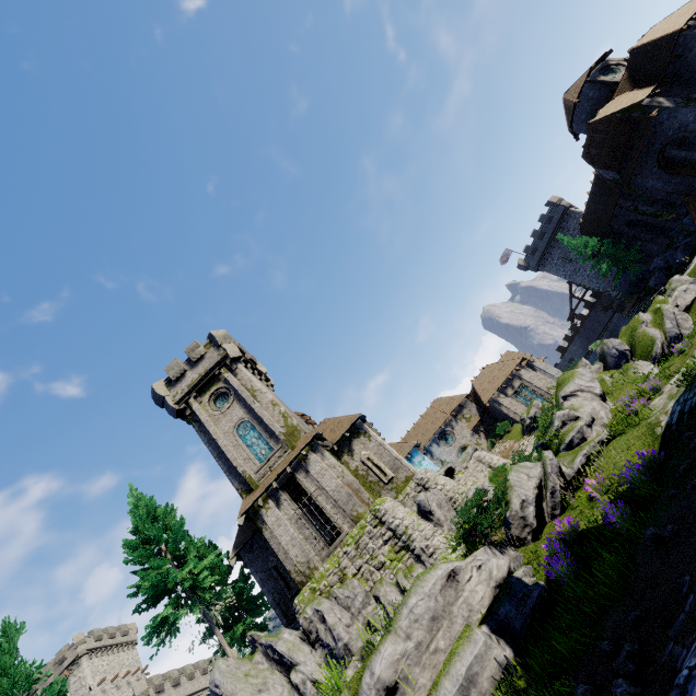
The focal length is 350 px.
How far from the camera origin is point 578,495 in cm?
1120

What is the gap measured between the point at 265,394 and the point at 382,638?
791 inches

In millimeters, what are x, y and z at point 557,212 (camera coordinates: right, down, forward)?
(32715, -21123, 54810)

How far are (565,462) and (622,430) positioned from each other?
2743 mm

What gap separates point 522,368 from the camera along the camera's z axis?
39568 mm

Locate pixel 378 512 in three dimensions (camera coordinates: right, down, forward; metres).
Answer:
(1.60, 8.95, 19.03)

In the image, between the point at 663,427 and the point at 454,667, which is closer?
the point at 454,667

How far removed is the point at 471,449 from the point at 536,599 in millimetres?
22135

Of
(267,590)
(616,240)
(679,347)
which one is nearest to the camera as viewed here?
(679,347)

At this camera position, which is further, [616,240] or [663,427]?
[616,240]

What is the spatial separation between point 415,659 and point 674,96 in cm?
3699

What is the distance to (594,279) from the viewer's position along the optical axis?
53.2 meters

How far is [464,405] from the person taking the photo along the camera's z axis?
1665 inches

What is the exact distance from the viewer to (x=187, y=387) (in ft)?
93.2

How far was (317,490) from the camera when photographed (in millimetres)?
21394

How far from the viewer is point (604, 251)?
36.2m

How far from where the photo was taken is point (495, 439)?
125 ft

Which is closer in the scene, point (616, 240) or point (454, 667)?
point (454, 667)

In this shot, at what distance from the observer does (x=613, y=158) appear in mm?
29104

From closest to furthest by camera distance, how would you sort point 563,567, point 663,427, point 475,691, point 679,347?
1. point 475,691
2. point 563,567
3. point 663,427
4. point 679,347

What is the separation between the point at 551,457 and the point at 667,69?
31.8 metres

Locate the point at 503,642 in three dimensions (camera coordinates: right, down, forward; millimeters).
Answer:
(3311, 6288, 7482)

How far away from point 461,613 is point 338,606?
1062 centimetres
